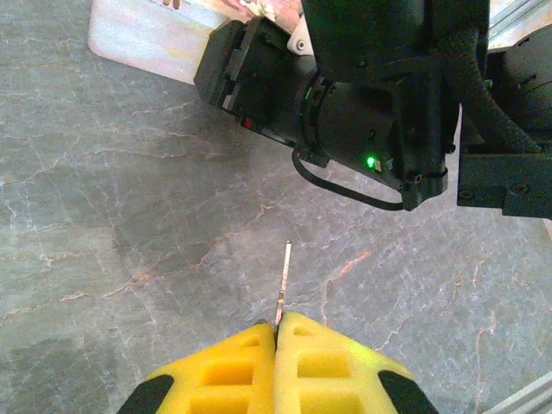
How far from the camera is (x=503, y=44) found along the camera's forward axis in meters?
0.78

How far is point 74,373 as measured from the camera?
200 millimetres

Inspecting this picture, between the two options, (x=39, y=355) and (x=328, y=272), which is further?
(x=328, y=272)

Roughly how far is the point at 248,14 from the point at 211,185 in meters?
0.14

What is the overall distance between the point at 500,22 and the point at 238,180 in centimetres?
81.4

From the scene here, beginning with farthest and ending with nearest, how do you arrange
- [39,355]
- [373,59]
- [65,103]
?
1. [65,103]
2. [39,355]
3. [373,59]

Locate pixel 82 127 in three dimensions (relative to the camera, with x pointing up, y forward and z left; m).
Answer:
(0.060, 0.252, 0.142)

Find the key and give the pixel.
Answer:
(283,280)

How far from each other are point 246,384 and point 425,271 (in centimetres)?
39.3

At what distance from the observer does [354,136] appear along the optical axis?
0.17 m

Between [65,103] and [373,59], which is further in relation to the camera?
[65,103]

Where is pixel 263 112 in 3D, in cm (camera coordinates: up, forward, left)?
(6.5, 23.0, 0.6)

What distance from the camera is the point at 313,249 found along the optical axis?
0.33 m

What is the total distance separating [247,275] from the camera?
28.3 cm

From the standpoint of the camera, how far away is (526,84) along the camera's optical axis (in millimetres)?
139

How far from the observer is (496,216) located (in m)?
0.56

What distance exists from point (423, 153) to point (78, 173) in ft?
0.73

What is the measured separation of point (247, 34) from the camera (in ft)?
0.69
